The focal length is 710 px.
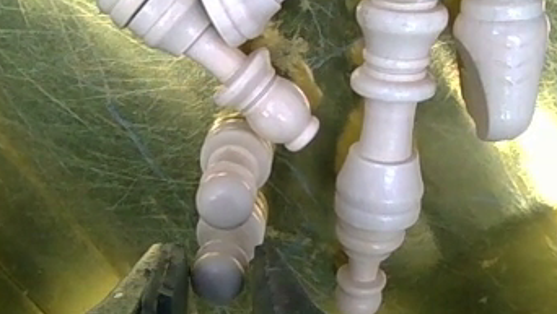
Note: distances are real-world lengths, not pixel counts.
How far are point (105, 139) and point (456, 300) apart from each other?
9.3cm

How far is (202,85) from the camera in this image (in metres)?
0.155

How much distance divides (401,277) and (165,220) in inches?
2.33

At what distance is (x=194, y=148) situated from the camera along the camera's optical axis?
16.2 centimetres

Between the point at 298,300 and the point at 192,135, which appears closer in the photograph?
the point at 298,300

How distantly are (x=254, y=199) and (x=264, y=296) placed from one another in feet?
0.113

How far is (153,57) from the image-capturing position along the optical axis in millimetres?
154

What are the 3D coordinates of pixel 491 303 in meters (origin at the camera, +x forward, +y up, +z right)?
(0.174, -0.036, 0.051)

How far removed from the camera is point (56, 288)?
18.1cm

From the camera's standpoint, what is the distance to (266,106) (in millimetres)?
141

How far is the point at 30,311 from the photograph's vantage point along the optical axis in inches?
7.09

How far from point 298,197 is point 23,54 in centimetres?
7.1

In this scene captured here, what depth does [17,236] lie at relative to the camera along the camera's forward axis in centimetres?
17.6

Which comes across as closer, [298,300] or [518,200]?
[298,300]

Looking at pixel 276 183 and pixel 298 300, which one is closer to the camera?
pixel 298 300

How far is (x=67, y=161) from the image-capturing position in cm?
16.7

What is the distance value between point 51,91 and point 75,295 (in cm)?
5.6

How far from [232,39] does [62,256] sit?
79 mm

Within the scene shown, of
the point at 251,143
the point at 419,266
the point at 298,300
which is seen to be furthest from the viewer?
the point at 419,266

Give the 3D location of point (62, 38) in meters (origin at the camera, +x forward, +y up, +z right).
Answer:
(0.154, 0.026, -0.048)

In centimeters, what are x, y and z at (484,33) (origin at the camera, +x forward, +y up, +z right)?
(13.0, 2.2, 3.7)

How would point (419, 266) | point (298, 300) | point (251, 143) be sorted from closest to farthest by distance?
point (298, 300) < point (251, 143) < point (419, 266)

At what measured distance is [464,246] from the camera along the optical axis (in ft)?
0.550
